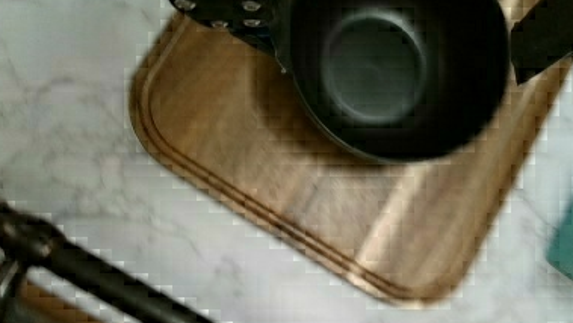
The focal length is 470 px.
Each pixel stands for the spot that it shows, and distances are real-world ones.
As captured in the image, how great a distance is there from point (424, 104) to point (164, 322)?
258mm

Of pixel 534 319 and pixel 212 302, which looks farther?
pixel 534 319

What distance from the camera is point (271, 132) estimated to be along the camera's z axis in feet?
1.238

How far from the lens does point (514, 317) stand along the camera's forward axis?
0.410m

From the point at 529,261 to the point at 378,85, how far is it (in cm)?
21.3

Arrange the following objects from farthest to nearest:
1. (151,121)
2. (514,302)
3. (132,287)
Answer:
(514,302) > (151,121) > (132,287)

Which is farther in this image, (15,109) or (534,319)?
(534,319)

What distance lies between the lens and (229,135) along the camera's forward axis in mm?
372

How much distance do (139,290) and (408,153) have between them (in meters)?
0.204

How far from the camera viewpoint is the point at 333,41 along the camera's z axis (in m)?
0.386

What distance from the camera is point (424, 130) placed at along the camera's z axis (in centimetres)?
37.2

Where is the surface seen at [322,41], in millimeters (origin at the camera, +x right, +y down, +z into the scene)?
(30, -99, 382)

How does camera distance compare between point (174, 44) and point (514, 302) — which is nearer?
point (174, 44)

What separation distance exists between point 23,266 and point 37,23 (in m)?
0.200

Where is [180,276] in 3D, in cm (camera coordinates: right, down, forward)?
(-8.3, 9.1, 37.2)

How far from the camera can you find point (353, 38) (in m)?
0.389

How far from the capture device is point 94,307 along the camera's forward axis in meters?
0.354

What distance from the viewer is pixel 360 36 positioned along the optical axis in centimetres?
39.0

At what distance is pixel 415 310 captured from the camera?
1.299ft

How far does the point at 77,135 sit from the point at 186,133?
0.084 meters

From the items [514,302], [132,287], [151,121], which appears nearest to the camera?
[132,287]

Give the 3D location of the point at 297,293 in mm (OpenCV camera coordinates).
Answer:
(9, 109, 383)

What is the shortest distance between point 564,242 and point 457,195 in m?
0.112
